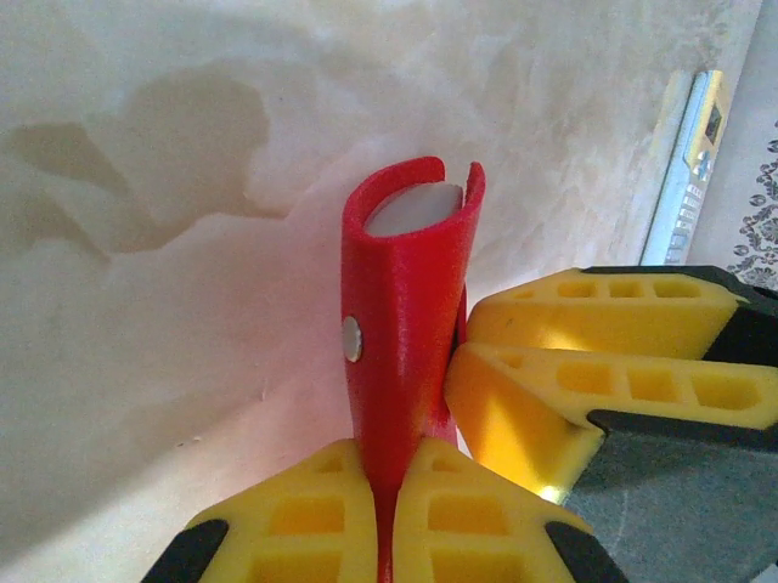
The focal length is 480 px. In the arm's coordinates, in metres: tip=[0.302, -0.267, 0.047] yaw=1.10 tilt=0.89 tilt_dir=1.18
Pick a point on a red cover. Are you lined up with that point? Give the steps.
Red cover: pixel (404, 279)
Where the gripper would land if it went straight down: (281, 409)
Offset right in the image ≈ -0.009 m (measured in the arm's xy plane; from this camera angle, the point appears right of the landing spot)
Offset up in the image ≈ 0.045 m
Image right, in the arm's axes = (cos(yaw), sin(yaw)) = (cos(1.10), sin(1.10)) = (0.454, 0.891)
Image up, in the arm's axes = (-sin(yaw), cos(yaw)) = (-0.891, 0.454)
Move = offset right × image right + offset up × image up = -0.009 × (0.454, 0.891) + 0.045 × (-0.891, 0.454) = (-0.044, 0.012) m
New position = tip + move = (0.302, -0.267) + (-0.044, 0.012) = (0.258, -0.255) m
Distance to move = √((-0.044)² + 0.012²) = 0.046 m
Lined up (within 0.02 m)? 0.046 ≥ 0.02, so no
